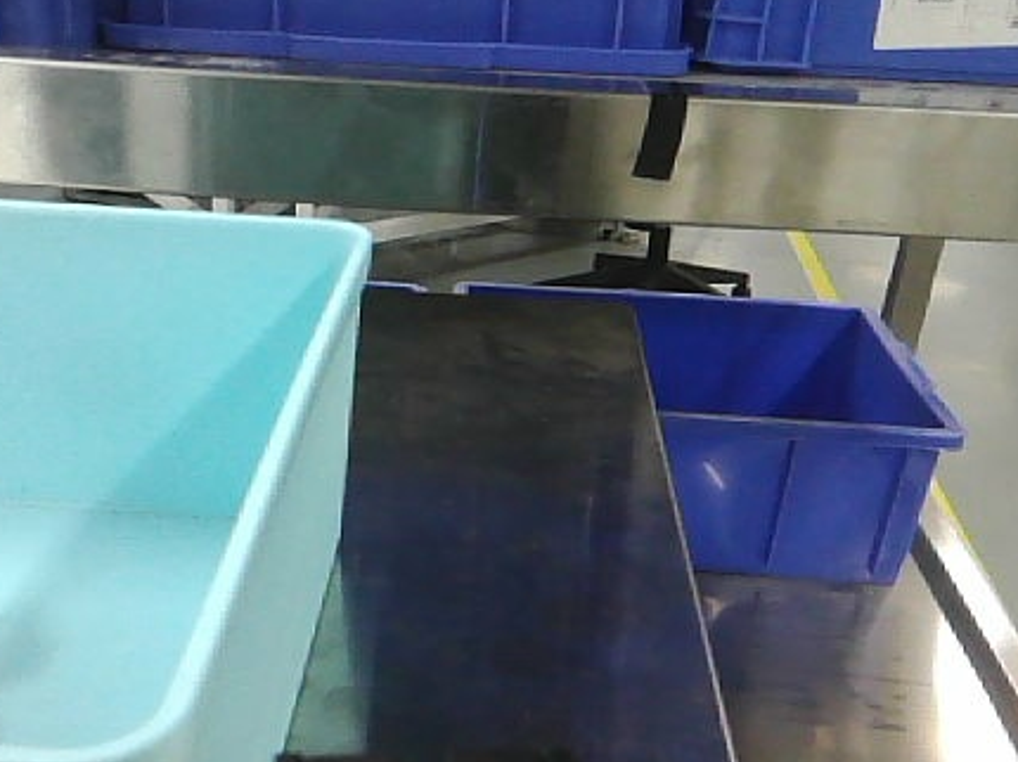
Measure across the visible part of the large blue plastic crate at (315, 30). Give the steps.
True size ≈ 34.8 cm
Edge pixels: (105, 30), (680, 30)
Size in the image = 680 - 105 = 575 px
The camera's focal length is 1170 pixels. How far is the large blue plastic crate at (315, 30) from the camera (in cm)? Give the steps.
Depth = focal length * true size / size in the image = 1170 * 34.8 / 575 = 70.8 cm
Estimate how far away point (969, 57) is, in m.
0.723
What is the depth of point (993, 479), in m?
2.231
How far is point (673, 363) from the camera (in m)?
1.435
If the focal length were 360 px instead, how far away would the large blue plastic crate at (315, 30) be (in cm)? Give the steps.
Depth = focal length * true size / size in the image = 360 * 34.8 / 575 = 21.8 cm
